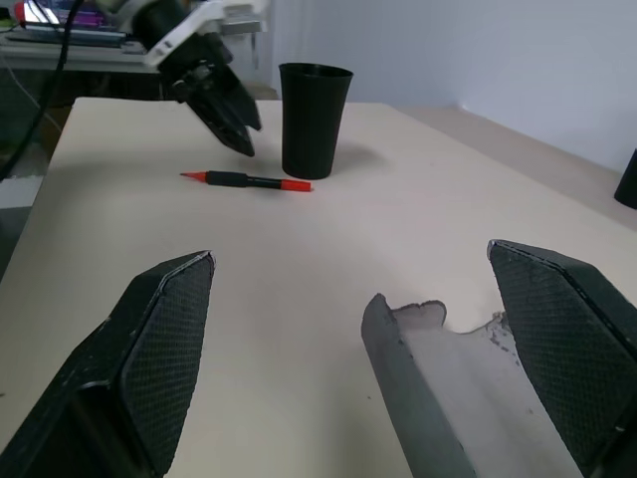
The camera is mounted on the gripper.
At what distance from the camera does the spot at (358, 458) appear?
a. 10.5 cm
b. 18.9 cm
b. 18.9 cm
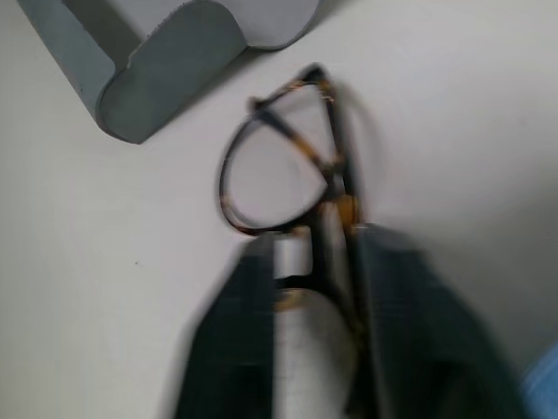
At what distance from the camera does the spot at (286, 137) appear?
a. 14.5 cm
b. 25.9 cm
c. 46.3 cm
a. 14.5 cm
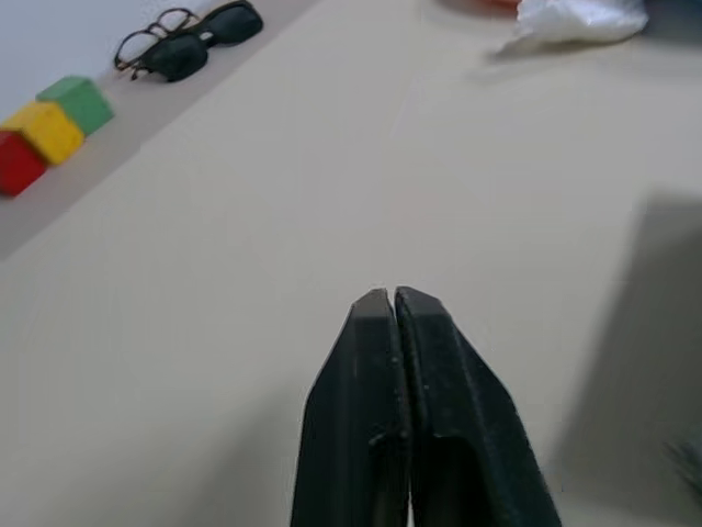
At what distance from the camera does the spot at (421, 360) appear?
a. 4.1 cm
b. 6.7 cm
b. 6.7 cm
